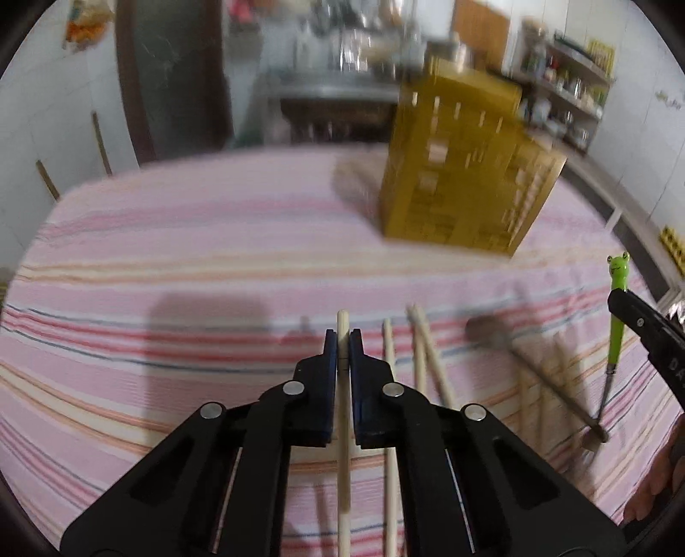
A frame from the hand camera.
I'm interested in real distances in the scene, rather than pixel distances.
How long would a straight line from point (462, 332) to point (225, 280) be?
About 18.7 centimeters.
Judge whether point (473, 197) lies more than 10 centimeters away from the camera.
yes
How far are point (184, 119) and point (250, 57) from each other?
That's roughly 51.1 centimeters.
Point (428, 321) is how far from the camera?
Its depth is about 18.7 centimeters.
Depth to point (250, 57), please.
Around 94.2 centimeters.
